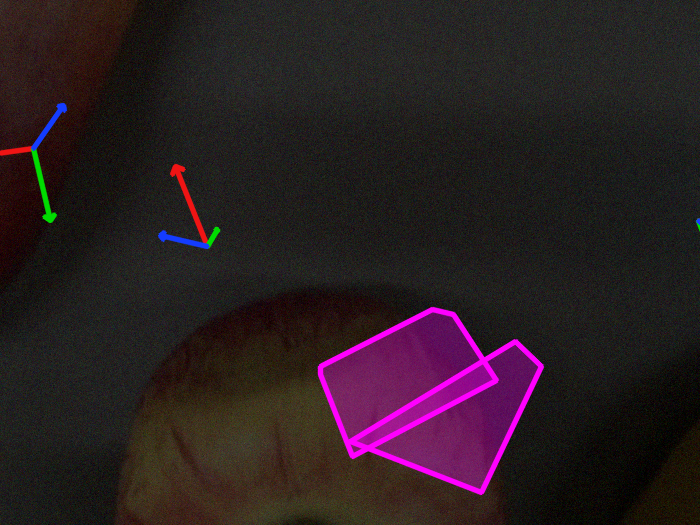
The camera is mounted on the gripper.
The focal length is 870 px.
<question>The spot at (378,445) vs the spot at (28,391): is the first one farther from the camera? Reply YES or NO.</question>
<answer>NO</answer>
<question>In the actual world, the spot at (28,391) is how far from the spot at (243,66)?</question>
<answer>8.7 cm</answer>
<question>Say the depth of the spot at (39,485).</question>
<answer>19.5 cm</answer>
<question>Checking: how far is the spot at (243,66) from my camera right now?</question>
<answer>18.5 cm</answer>
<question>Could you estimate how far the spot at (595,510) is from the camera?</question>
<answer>19.9 cm</answer>
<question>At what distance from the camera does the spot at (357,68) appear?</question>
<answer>18.6 cm</answer>
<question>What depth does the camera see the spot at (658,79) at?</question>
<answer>18.7 cm</answer>
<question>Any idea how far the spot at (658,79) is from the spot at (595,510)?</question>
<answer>9.7 cm</answer>
